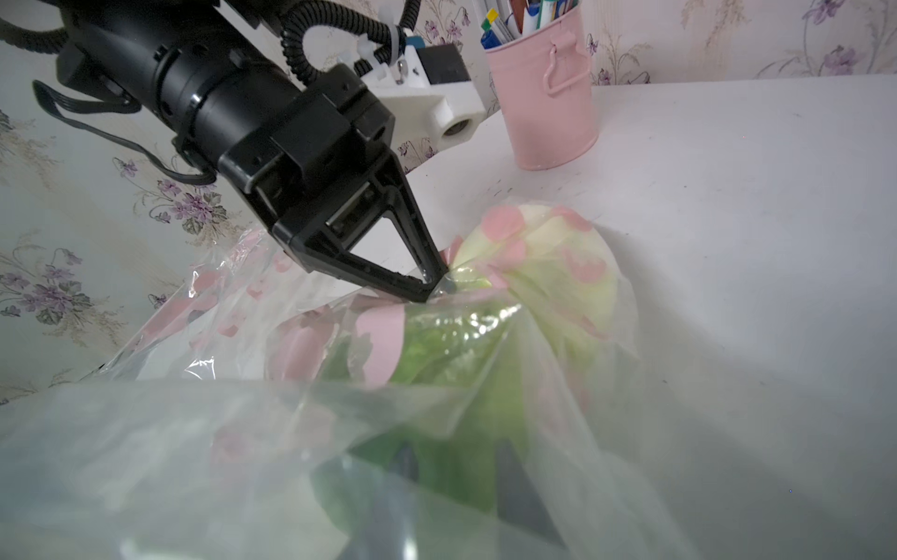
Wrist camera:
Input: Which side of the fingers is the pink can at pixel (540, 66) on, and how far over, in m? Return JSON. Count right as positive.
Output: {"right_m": 0.08}
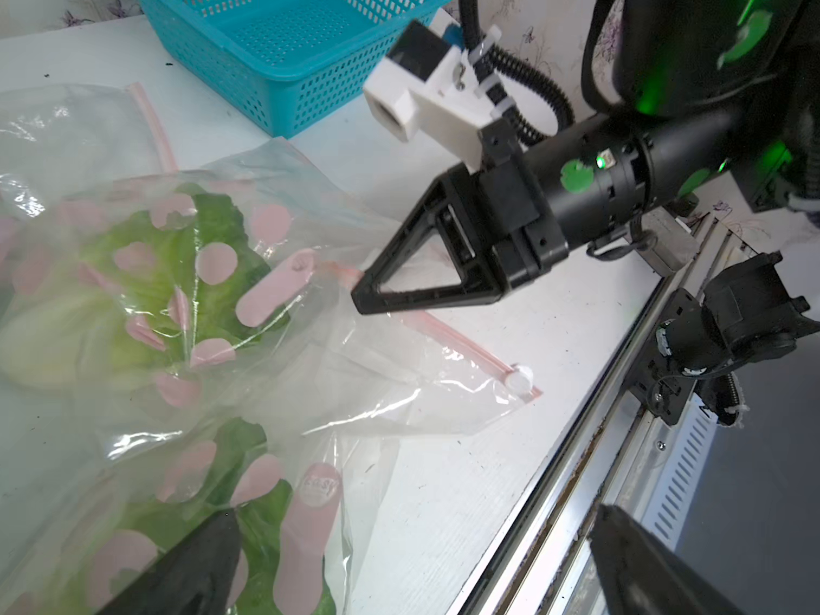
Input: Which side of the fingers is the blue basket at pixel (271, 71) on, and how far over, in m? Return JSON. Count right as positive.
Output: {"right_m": -0.14}
